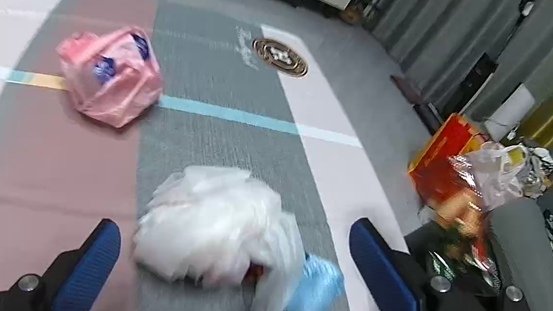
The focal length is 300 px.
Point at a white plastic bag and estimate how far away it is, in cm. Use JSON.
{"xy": [211, 222], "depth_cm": 13.6}
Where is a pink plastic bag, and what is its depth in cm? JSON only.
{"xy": [111, 73], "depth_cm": 18.4}
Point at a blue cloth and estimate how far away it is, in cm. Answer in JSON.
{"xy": [318, 286], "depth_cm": 15.5}
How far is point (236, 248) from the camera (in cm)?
13.7
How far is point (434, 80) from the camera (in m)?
1.838
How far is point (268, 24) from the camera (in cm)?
152.0
